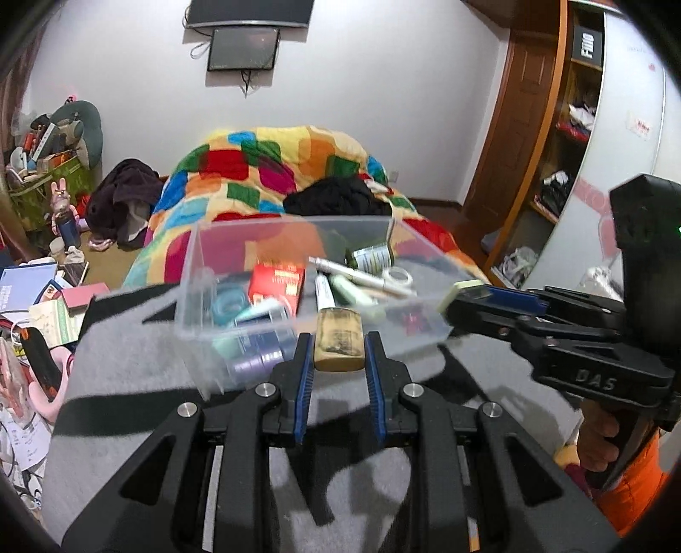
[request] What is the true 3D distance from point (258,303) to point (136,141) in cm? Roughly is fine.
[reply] approximately 174 centimetres
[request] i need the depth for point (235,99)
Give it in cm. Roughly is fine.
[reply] approximately 125 centimetres
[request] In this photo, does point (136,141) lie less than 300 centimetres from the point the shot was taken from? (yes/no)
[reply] yes
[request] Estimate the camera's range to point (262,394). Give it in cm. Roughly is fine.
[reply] approximately 8 centimetres
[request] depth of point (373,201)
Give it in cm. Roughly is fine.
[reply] approximately 79 centimetres
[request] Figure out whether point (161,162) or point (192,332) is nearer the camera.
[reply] point (192,332)
